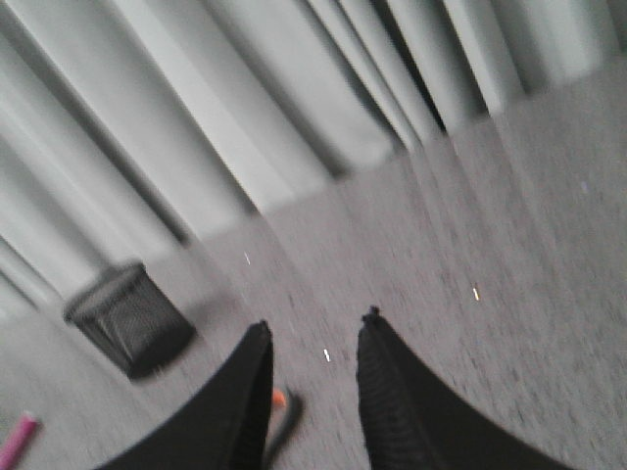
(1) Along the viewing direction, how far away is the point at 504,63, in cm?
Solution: approx. 58.5 cm
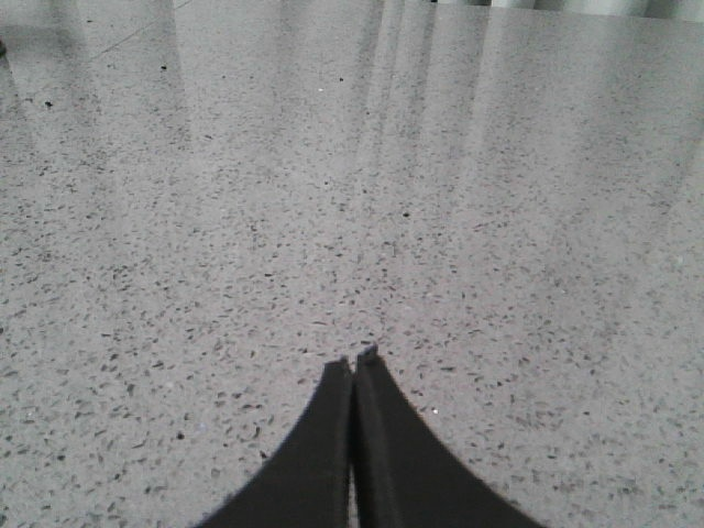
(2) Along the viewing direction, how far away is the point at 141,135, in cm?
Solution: approx. 29.9 cm
